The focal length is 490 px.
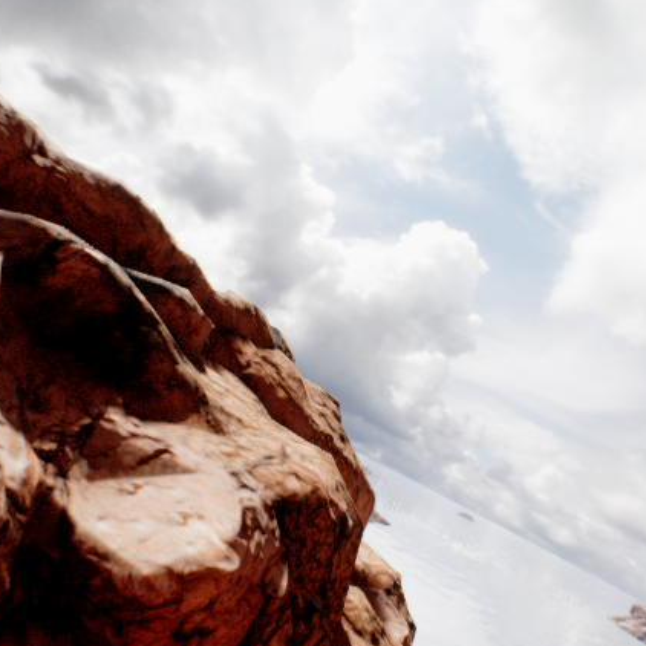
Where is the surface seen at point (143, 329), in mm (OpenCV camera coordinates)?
(-7578, 331, 21041)

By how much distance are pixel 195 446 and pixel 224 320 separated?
14360mm

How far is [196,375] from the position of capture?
23106 millimetres

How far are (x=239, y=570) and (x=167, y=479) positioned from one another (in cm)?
415

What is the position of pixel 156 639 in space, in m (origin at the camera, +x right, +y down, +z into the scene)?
(-4.35, 8.32, 12.99)

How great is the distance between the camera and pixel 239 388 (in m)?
29.8

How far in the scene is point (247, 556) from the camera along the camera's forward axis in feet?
49.8

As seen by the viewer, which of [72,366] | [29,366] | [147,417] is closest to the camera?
[29,366]

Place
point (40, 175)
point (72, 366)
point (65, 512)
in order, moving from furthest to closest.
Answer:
point (40, 175) > point (72, 366) > point (65, 512)

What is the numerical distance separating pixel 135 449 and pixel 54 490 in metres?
3.43

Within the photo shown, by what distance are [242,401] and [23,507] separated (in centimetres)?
1455

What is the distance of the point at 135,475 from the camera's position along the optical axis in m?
16.5

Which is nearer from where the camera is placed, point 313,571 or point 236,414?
point 313,571

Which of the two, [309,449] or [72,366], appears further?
[309,449]

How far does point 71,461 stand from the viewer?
15.1m

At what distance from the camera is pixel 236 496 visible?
57.7 feet

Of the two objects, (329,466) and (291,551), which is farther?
(329,466)

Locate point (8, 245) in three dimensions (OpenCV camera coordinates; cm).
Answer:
(-1155, -281, 1857)

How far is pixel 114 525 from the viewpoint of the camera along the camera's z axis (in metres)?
13.9

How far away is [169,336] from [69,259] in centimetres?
521

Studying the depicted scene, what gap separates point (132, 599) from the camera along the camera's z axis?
12329mm

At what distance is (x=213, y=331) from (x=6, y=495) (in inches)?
763

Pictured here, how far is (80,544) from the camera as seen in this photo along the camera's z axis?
13337mm
